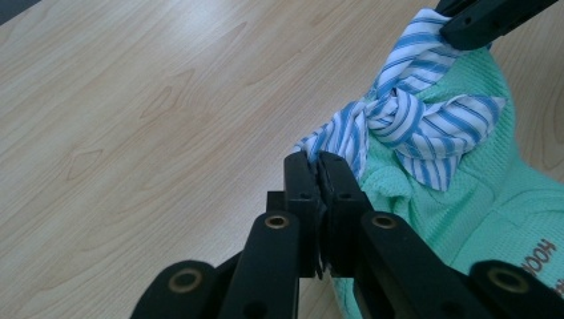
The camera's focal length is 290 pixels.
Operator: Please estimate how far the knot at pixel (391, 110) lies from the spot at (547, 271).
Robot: 6.5 inches.
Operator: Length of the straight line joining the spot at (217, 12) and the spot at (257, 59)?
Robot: 2.8 inches.
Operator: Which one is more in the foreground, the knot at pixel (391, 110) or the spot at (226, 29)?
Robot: The knot at pixel (391, 110).
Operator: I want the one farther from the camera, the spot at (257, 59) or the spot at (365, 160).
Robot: The spot at (257, 59).
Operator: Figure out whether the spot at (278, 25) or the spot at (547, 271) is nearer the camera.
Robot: The spot at (547, 271).
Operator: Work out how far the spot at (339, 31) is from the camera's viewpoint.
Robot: 10.5 inches.
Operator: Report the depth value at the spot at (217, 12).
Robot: 10.9 inches.
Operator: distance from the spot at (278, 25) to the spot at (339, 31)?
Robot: 2.3 inches.
